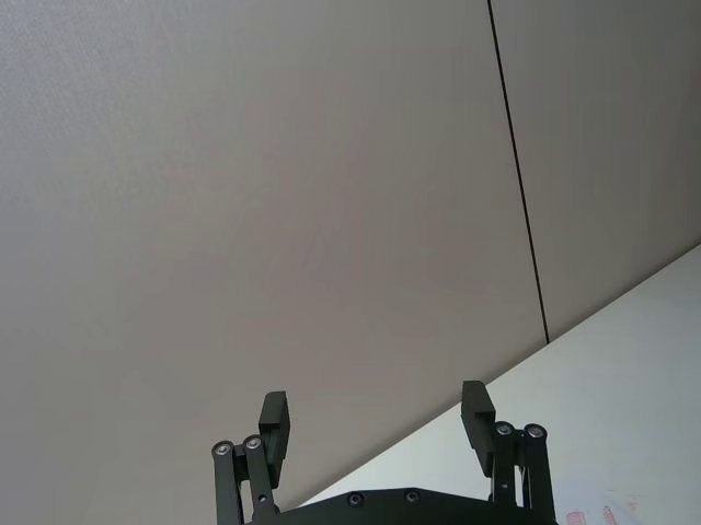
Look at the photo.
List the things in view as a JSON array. ["black gripper", "grey-beige panelled surface", "dark seam", "white surface", "reddish marks"]
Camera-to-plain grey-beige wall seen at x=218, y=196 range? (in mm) 324
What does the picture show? A black two-fingered gripper is open in front of a plain grey-beige panelled surface with a dark seam, beside a white surface with faint reddish marks.
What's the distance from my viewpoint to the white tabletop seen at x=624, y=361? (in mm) 438
